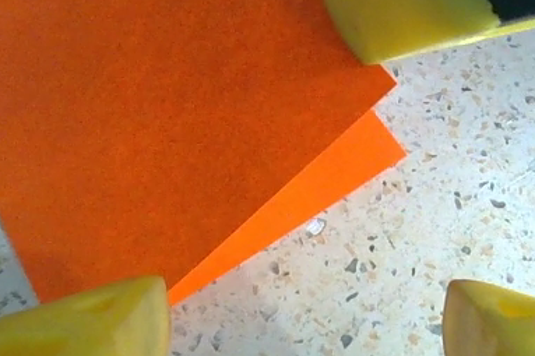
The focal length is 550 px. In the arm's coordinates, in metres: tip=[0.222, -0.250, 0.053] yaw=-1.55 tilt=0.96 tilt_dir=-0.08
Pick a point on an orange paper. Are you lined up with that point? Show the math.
Orange paper: at (144, 71)
Going straight down, the gripper lands at: (280, 332)
Offset right in the picture ≈ -0.034 m
Offset up in the picture ≈ 0.048 m
Picture right, in the arm's axes = (cos(yaw), sin(yaw)) = (cos(-1.55), sin(-1.55)) = (0.021, -1.000)
Picture up, in the arm's axes = (-sin(yaw), cos(yaw)) = (1.000, 0.021)
Move = offset right × picture right + offset up × picture up = -0.034 × (0.021, -1.000) + 0.048 × (1.000, 0.021) = (0.047, 0.035) m
New position = tip + move = (0.222, -0.250) + (0.047, 0.035) = (0.269, -0.215) m
Length of the move = √(0.047² + 0.035²) = 0.059 m
Lined up (within 0.02 m)? 0.059 ≥ 0.02, so no
